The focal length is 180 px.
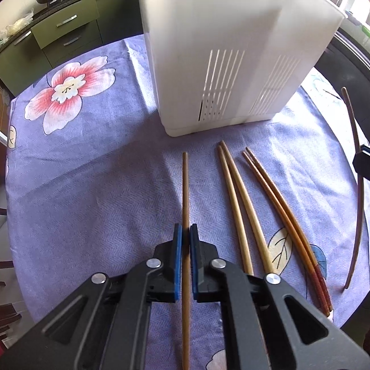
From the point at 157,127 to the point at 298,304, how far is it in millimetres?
180

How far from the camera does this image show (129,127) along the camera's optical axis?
172 millimetres

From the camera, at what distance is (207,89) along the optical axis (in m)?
0.11

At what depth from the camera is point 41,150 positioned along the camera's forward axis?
16.2 cm

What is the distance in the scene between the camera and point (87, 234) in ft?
0.45

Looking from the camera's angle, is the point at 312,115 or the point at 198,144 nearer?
the point at 198,144

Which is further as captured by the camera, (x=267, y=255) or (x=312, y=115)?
(x=312, y=115)

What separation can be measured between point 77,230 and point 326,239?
263mm

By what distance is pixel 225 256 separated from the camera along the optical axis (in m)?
0.14

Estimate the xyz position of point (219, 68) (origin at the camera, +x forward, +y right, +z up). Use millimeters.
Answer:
(95, 23, 76)

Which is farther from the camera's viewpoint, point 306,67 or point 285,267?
point 285,267

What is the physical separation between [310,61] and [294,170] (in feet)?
0.38

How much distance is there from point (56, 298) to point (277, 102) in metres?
0.30

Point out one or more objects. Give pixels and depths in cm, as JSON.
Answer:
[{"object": "white slotted utensil holder", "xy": [229, 65], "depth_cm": 9.3}, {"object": "light brown chopstick", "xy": [185, 185], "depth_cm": 14.7}]

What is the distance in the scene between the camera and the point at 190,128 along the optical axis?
0.525 ft

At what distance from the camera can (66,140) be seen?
0.17 meters

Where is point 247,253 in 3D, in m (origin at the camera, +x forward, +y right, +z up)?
(0.135, 0.054, -0.059)

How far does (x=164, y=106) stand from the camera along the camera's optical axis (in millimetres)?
123
